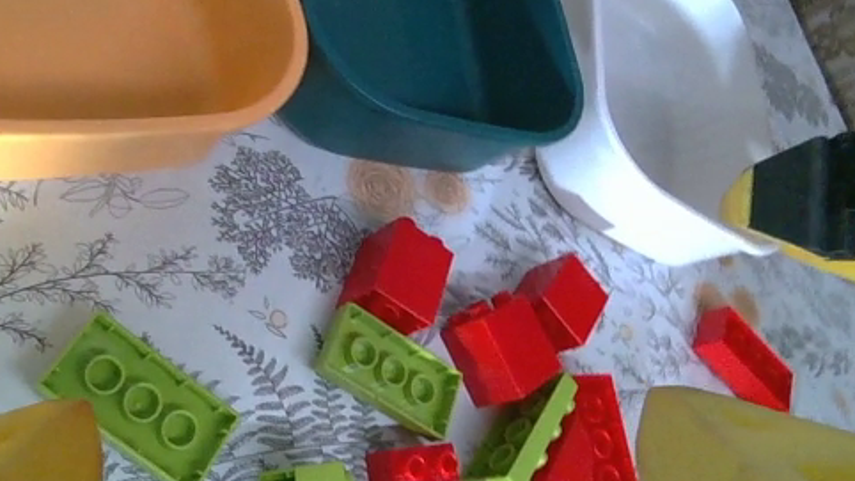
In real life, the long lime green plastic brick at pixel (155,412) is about 6 cm long.
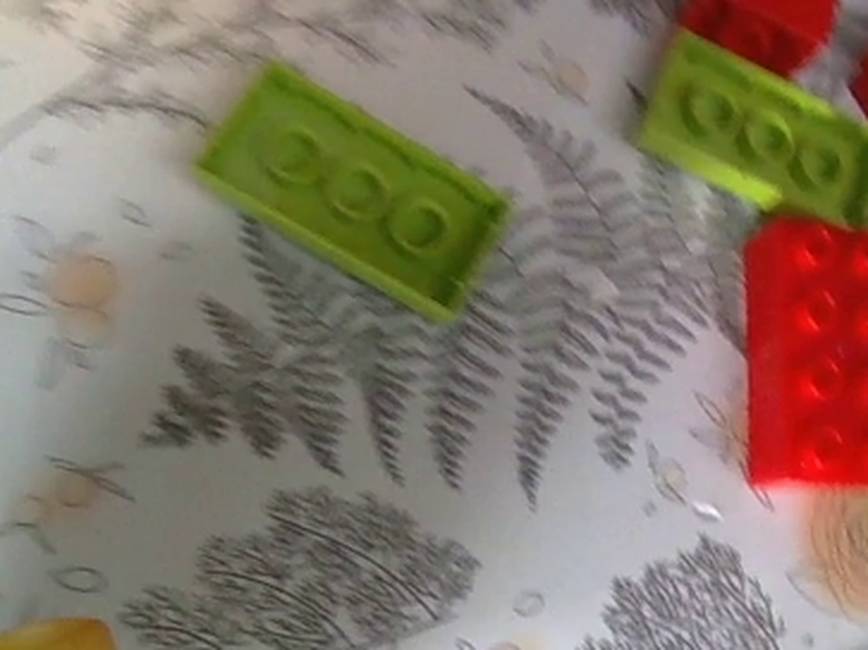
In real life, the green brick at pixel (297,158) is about 6 cm long.
